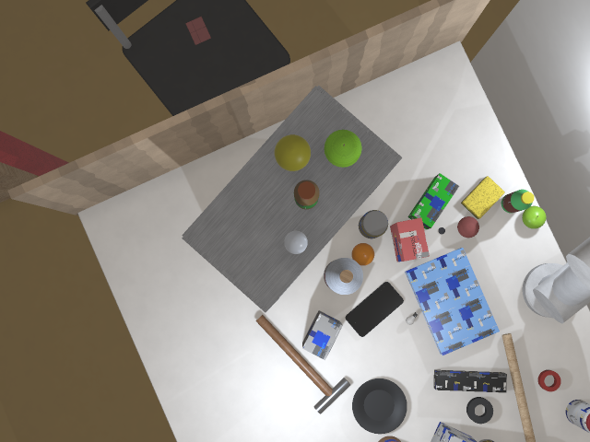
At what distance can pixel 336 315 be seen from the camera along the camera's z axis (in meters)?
1.985

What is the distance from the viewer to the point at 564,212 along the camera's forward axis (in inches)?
91.45

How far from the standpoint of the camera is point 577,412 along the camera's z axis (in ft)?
6.163

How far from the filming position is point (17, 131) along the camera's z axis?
2.977 m

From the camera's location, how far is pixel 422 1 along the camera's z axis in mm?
2993

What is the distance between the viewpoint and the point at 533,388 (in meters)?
1.965

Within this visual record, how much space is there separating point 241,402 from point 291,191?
805 mm

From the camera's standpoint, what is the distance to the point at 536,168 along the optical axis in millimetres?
2386

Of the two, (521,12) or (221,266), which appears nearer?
(221,266)

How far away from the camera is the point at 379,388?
1964 millimetres

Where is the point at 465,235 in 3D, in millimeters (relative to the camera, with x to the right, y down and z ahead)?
(446, 37, 1954)

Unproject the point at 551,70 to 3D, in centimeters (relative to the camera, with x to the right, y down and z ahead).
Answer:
(67.9, -39.9, 197.0)

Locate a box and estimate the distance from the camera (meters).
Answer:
(433, 201), 1.926 meters

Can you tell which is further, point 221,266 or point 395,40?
point 395,40

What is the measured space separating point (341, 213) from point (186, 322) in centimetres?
76.7

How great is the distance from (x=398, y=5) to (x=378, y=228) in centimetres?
144.1

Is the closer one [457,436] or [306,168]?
[306,168]

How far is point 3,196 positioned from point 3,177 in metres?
0.266
